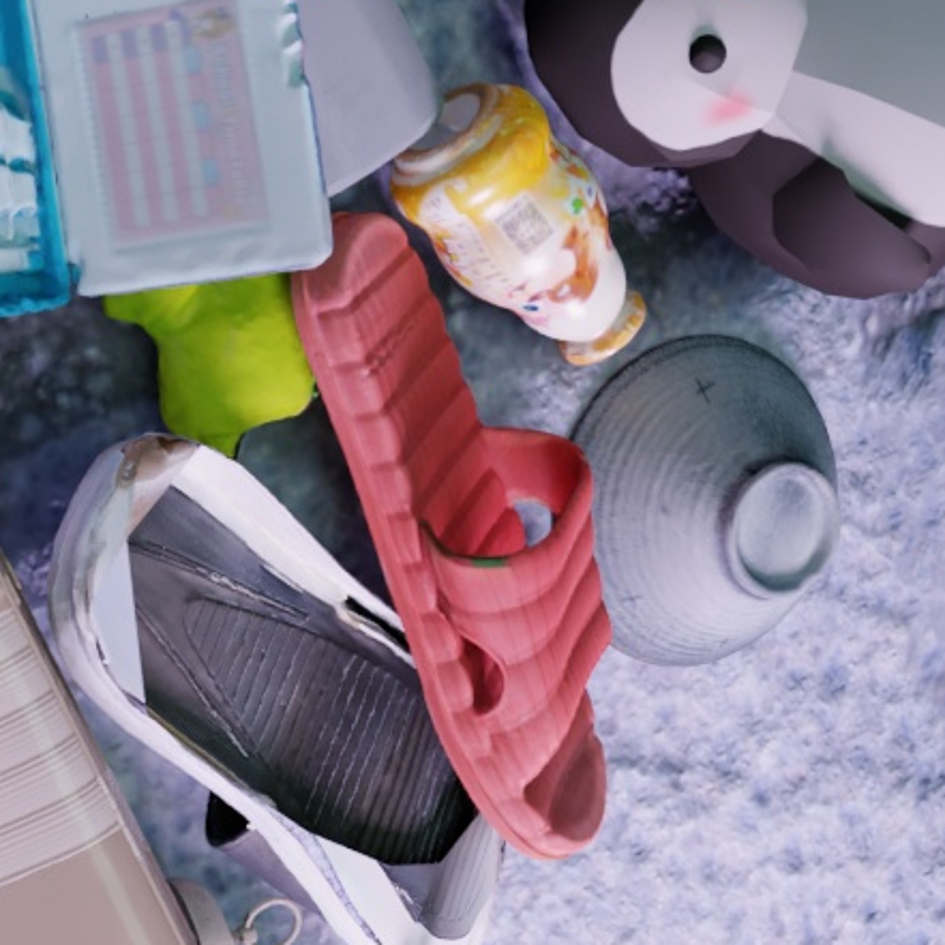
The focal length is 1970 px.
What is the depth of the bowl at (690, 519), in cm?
77.1
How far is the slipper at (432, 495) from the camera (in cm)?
70.0
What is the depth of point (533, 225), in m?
0.68
